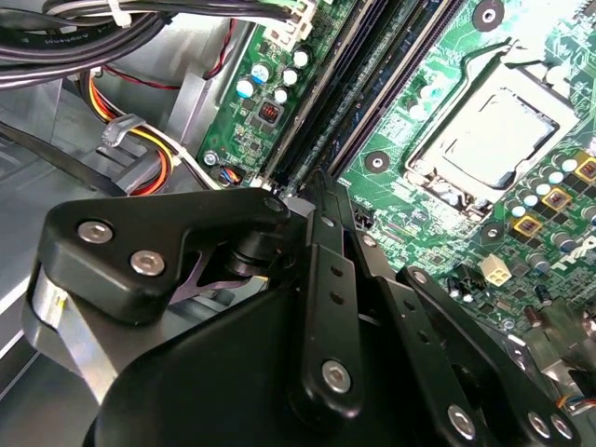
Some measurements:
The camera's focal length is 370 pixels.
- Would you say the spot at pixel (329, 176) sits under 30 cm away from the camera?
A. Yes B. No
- A
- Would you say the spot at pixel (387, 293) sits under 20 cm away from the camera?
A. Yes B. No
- A
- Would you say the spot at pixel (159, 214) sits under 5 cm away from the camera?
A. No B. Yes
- A
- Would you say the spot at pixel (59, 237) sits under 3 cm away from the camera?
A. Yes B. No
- B
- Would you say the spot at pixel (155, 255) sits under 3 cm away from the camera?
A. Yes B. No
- B
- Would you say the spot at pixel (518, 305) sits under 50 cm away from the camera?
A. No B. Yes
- B
